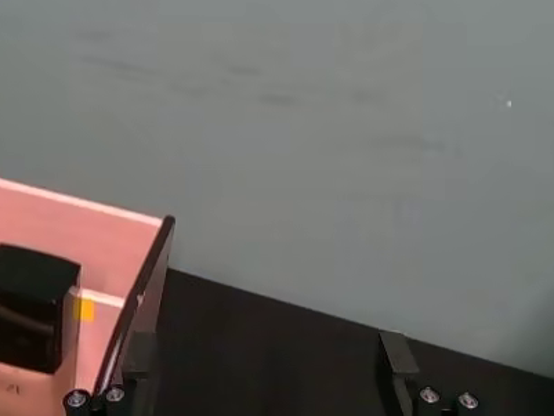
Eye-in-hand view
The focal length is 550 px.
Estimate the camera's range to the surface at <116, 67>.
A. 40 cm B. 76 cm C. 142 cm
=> A. 40 cm
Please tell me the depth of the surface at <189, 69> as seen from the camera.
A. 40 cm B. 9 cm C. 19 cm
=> A. 40 cm
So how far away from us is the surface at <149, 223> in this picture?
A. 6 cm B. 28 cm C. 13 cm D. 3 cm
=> B. 28 cm
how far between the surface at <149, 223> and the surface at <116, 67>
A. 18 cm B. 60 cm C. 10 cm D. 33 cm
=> A. 18 cm
